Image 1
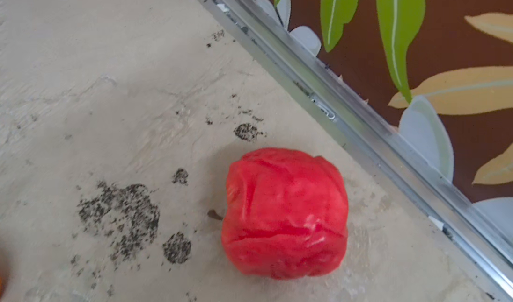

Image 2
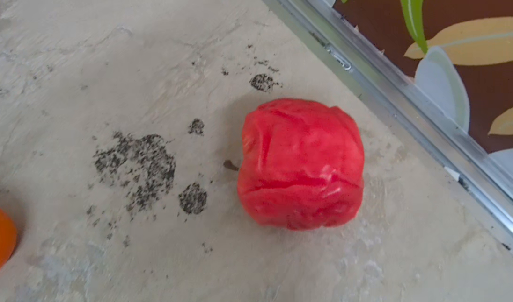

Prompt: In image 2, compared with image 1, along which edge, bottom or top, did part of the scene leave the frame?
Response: Top

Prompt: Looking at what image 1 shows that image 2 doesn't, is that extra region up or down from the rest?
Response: Up

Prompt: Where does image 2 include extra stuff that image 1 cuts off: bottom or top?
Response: Bottom

